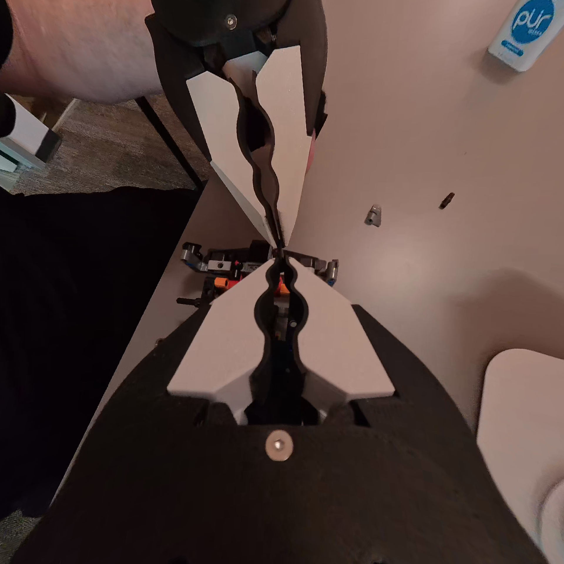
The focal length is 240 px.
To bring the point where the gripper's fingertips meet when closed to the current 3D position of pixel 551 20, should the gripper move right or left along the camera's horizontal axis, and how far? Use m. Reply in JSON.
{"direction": "right", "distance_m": 0.250}

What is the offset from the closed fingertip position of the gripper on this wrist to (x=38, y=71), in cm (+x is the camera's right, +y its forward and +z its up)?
(-24.8, 8.8, 19.9)

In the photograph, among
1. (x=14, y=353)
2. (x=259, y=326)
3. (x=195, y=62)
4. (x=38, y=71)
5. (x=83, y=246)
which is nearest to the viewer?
(x=259, y=326)

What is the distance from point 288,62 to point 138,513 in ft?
0.576

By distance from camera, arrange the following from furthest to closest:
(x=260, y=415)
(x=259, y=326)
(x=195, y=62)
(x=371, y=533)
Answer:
(x=260, y=415) > (x=195, y=62) > (x=259, y=326) > (x=371, y=533)

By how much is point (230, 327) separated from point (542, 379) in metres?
0.250

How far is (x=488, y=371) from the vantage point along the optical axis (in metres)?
0.190

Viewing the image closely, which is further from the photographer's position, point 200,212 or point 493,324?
point 200,212

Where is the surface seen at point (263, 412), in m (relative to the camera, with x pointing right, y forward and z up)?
(-0.016, 0.197, -0.109)

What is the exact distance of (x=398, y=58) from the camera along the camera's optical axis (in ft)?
0.921

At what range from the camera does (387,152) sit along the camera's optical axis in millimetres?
251

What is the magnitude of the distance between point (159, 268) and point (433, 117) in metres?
0.392

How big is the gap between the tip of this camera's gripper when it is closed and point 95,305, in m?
0.270

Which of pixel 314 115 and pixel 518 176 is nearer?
pixel 314 115

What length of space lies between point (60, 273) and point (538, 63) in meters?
0.587

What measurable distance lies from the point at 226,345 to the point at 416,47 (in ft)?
1.329

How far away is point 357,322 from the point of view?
8.6 centimetres

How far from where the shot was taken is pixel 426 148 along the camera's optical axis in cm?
24.8

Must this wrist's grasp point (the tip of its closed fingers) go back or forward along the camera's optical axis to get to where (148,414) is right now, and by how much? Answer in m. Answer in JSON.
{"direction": "back", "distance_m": 0.094}

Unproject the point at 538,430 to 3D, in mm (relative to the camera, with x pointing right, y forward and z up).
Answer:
(192, 177, -111)

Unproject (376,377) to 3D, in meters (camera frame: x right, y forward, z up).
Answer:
(0.027, 0.068, -0.027)

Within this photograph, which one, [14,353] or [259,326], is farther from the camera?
[14,353]

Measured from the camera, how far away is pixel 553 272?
0.677 feet

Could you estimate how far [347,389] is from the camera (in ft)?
0.211

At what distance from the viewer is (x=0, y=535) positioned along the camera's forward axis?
0.851 m

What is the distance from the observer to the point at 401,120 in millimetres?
259

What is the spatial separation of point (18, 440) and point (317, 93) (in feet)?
1.233
